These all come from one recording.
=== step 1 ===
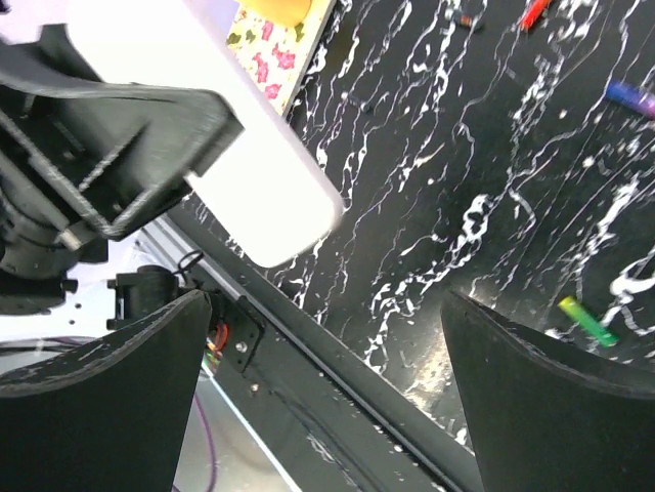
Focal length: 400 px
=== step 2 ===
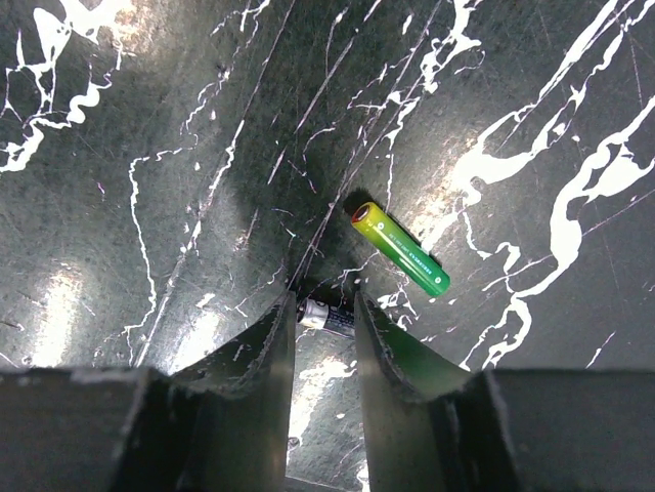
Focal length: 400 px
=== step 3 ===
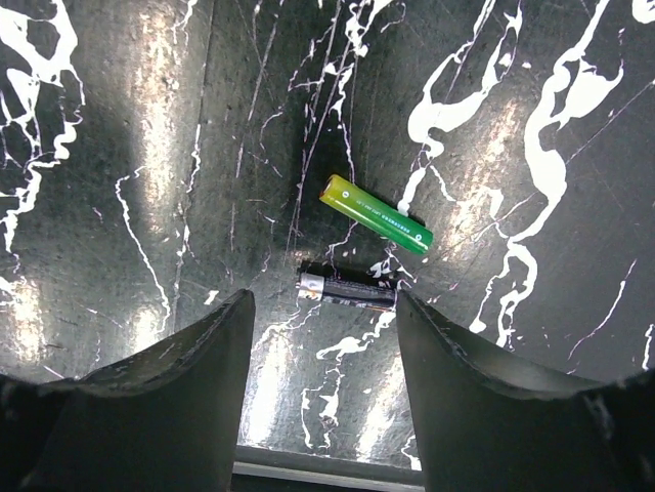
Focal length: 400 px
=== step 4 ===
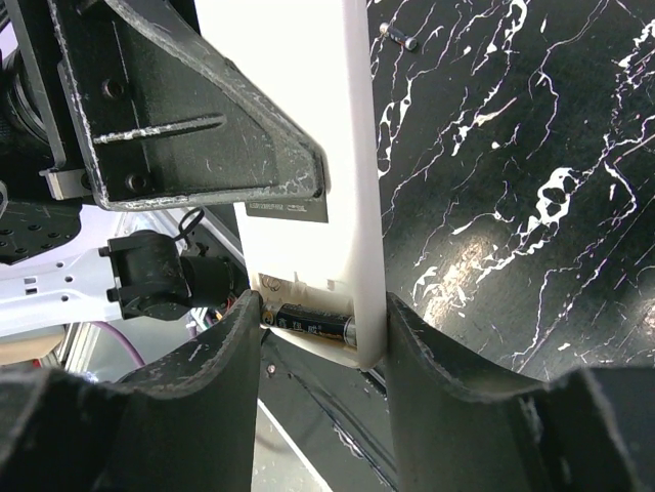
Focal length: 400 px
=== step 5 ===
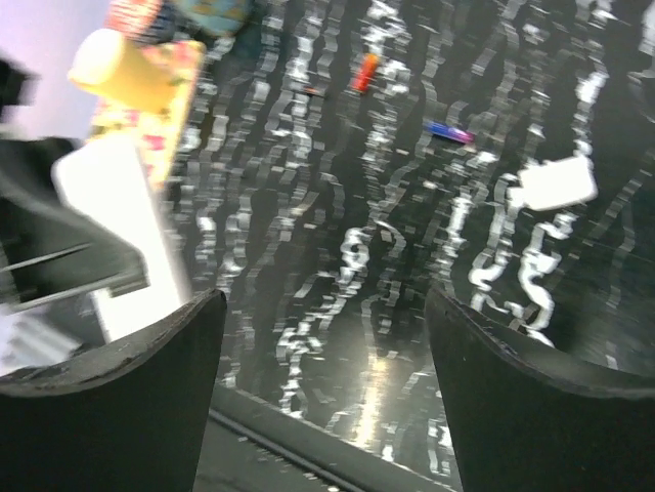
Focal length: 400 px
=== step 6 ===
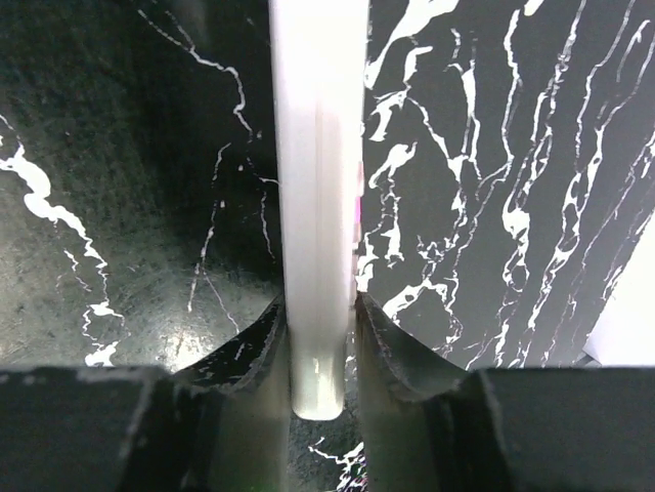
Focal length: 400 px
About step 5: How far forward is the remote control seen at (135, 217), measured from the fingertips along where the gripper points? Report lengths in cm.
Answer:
6.7 centimetres
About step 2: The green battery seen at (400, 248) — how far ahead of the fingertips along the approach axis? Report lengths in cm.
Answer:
0.6 centimetres
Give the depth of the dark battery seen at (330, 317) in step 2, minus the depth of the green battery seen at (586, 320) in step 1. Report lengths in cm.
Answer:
-14.0 centimetres
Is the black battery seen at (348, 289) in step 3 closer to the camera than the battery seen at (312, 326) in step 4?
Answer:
no
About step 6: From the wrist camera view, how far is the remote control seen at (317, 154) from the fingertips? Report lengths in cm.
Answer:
7.4 centimetres
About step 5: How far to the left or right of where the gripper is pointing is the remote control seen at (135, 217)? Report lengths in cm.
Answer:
left: 10.1 centimetres
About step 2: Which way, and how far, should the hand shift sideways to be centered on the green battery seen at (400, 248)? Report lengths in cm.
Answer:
right: 2.5 centimetres
